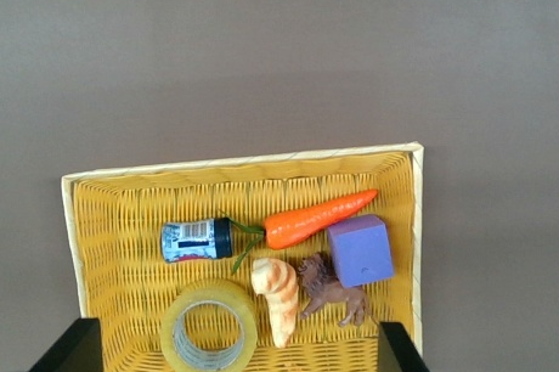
> If you slide a card upward over the picture from the bottom, which of the small bottle near (203, 238) or the tape near (208, 366) disappears sooner?
the tape
> In standard image coordinates, is the x value of the yellow basket near (117, 208) greater than half the image width?
no
> If objects were handed over in order from the top of the image to the bottom, which of the tape near (208, 366) or the small bottle near (203, 238) would be handed over first?
the small bottle
